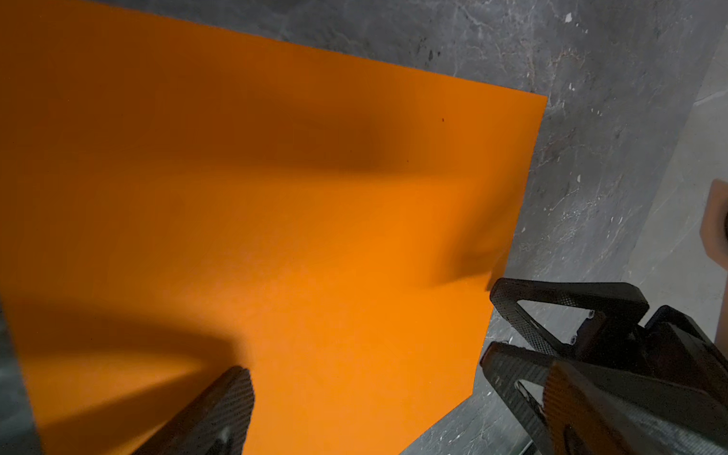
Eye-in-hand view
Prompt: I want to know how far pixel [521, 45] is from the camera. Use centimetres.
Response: 12.9

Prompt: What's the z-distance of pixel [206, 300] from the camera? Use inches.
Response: 3.6

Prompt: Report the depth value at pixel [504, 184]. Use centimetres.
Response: 16.3

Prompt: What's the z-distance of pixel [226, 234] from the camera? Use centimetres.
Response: 8.7

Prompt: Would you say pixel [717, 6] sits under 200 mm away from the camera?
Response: No

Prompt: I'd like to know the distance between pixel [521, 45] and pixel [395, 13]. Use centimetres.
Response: 7.3

